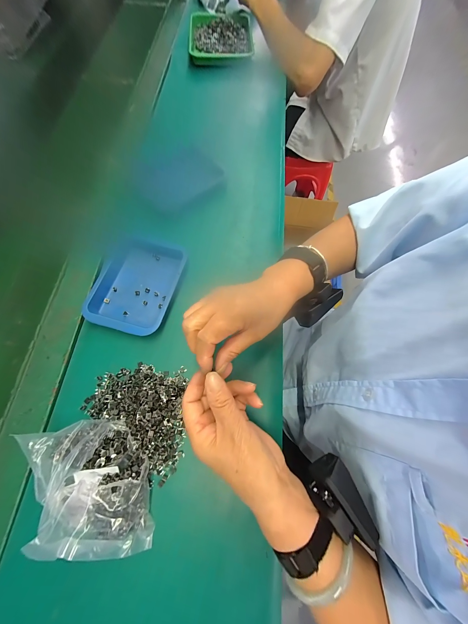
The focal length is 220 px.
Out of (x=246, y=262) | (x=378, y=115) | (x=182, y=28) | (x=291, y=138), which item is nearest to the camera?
(x=246, y=262)

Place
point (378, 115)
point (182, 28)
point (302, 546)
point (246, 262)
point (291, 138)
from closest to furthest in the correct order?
1. point (302, 546)
2. point (246, 262)
3. point (182, 28)
4. point (378, 115)
5. point (291, 138)

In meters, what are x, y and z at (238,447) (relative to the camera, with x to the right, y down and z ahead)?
(0.004, 0.115, 0.187)

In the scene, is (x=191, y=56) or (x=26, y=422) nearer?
(x=26, y=422)

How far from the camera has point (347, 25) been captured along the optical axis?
1.736 feet

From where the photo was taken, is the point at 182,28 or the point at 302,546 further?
the point at 182,28

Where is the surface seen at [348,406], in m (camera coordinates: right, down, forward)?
(0.117, 0.097, 0.225)

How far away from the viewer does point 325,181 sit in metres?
1.065

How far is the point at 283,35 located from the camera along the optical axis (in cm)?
55.7

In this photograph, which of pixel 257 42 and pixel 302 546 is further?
pixel 257 42

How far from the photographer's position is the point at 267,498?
0.588 feet

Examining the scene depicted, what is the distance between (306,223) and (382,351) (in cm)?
97.0

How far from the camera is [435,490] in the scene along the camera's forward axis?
0.158m

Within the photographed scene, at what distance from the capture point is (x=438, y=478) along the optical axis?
0.155 meters

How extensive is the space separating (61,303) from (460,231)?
0.477m

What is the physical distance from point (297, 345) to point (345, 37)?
782mm

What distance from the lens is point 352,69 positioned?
2.171ft

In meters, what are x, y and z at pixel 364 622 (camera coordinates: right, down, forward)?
(0.105, 0.249, 0.177)

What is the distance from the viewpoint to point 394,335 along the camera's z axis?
0.695 ft

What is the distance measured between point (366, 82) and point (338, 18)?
296mm

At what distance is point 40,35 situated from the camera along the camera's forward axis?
62.4cm

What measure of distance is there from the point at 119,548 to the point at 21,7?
1.175 m

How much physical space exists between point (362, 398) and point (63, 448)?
0.327 metres
